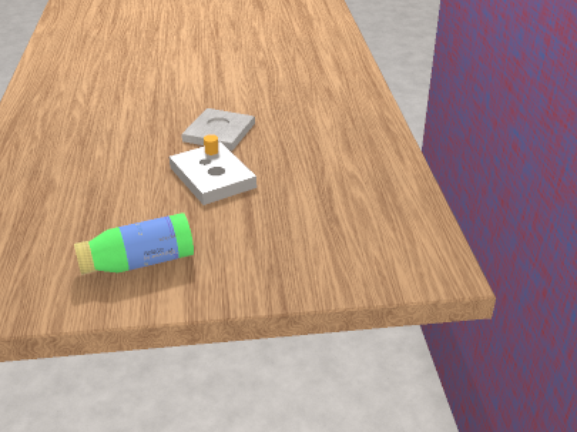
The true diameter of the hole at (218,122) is 2.8 centimetres.
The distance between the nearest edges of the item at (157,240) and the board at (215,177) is 6.1 centimetres.
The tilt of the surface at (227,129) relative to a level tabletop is 7°.
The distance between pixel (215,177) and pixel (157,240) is 14.6 centimetres.
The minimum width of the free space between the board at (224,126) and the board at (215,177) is 0.8 centimetres.
